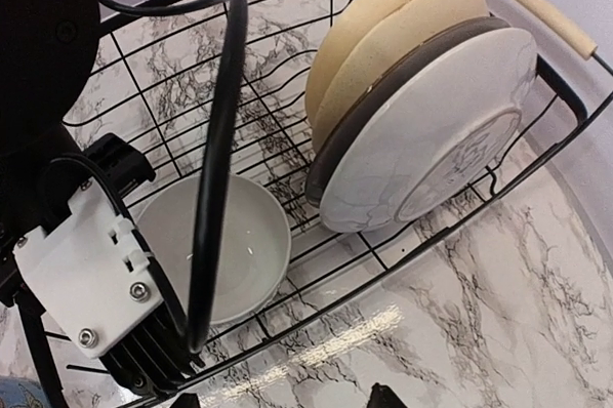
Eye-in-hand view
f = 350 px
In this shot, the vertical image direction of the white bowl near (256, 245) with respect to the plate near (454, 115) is down.
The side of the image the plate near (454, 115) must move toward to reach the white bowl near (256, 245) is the left.
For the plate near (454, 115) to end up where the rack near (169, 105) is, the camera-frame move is 23.2cm to the left, 9.7cm up and 24.9cm forward.
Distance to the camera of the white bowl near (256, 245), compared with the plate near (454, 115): farther.
